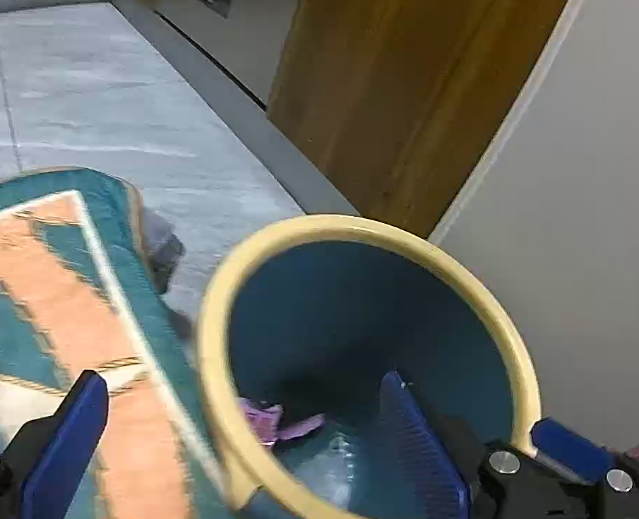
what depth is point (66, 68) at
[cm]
86.3 centimetres

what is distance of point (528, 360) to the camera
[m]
0.319 metres

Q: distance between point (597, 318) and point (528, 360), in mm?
75 millimetres

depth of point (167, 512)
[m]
0.188 metres

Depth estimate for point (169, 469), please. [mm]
204 millimetres

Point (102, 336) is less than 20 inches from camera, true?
yes

